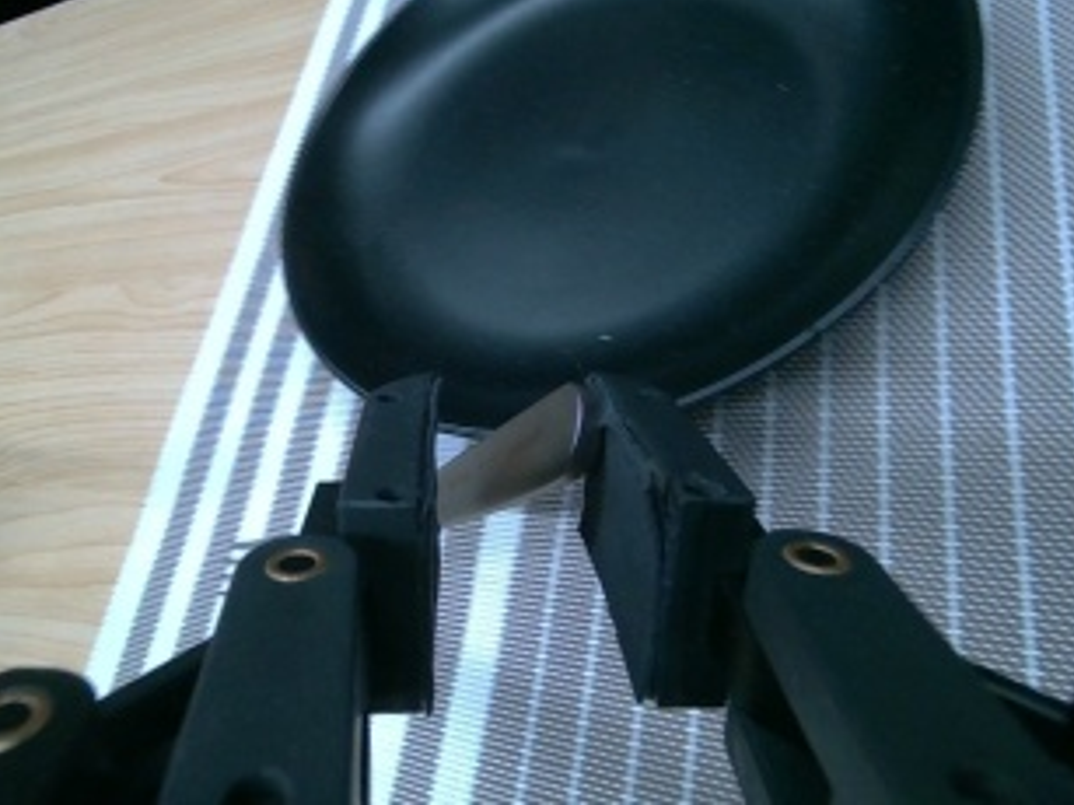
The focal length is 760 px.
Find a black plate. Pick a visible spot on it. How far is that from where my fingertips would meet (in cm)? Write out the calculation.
Where the fingertips would meet: pixel (510, 429), depth ≈ 11.2 cm
Black plate: pixel (627, 162), depth ≈ 24.0 cm
Forward = object depth - fingertip depth = 24.0 - 11.2 = 12.8 cm
Right of the fingertips ≈ 4.7 cm
Down from the fingertips ≈ -7.7 cm
Straight-line distance = √(forward² + right² + down²) = √(12.8² + 4.7² + (-7.7)²) = 15.7 cm
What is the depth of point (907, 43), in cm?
20.1
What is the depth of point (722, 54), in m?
0.240
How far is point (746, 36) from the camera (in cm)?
23.8
